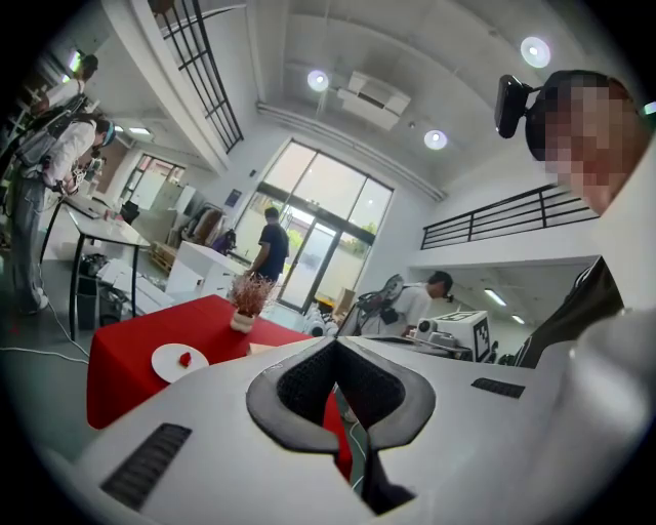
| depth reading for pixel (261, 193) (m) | 3.87 |
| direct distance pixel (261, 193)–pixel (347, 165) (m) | 2.68 |
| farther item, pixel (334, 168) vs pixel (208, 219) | pixel (334, 168) |
